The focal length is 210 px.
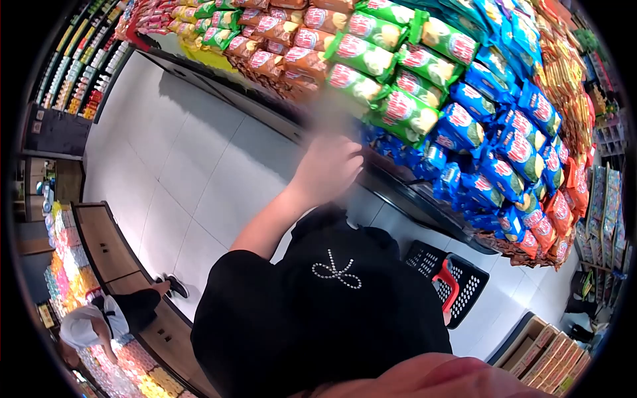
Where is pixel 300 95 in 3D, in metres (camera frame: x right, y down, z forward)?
(-0.058, -0.225, 0.426)

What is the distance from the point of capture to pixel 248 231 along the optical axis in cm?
33.4

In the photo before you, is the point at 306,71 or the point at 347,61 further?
the point at 306,71

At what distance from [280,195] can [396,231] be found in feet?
3.801

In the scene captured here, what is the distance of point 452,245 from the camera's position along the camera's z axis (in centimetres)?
125.8

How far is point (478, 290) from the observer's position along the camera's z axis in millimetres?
820

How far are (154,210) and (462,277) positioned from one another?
2.779 meters

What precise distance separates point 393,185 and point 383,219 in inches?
9.50

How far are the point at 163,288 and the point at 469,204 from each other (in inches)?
97.48

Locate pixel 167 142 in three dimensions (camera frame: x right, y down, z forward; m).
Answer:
(-1.606, -0.520, 1.559)

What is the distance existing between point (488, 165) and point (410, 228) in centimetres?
112.6

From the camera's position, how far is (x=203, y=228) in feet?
5.005

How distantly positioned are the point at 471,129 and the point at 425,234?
117.5cm

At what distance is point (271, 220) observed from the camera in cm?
31.3

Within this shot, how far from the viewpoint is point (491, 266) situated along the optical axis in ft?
4.294

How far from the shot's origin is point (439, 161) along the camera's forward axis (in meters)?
0.364

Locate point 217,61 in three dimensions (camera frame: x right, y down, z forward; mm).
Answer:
(-337, -411, 470)

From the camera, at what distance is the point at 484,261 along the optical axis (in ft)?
4.391

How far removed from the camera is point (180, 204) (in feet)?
5.060
